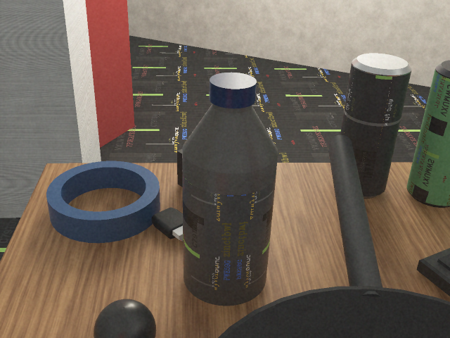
Prompt: I need to know: is the bottle at pixel [228, 196] nearer the camera than the plug at pixel [169, 222] is?
Response: Yes

Prompt: Am I right that the surface at [131, 210] is closer to the camera than the surface at [121, 185], or not?
Response: Yes

Prompt: Find which of the surface at [124, 336] and the can at pixel [375, 115] lies farther from the camera. Use a full sentence.
Response: Of the surface at [124, 336] and the can at pixel [375, 115], the one sitting further away is the can at pixel [375, 115].

Prompt: Say which is nearer to the lens: the surface at [93, 236] or the surface at [30, 34]. Use a full sentence.
Response: Looking at the surface at [93, 236] and the surface at [30, 34], the camera sits closer to the surface at [93, 236].

Prompt: Camera distance of the surface at [194, 208]? (in mm) No need to be exact. Use a full sentence.
Response: The camera is separated from the surface at [194, 208] by 354 millimeters.

Prompt: how far apart the bottle at pixel [228, 196] and the can at pixel [375, 115]
(in mm) No need to be exact. Use a full sentence.
Response: The bottle at pixel [228, 196] and the can at pixel [375, 115] sit about 199 millimeters from each other.

Prompt: What is the depth value of the surface at [119, 332]? (in mm) No need to be exact. Use a full sentence.
Response: The z-distance from the camera to the surface at [119, 332] is 318 millimeters.

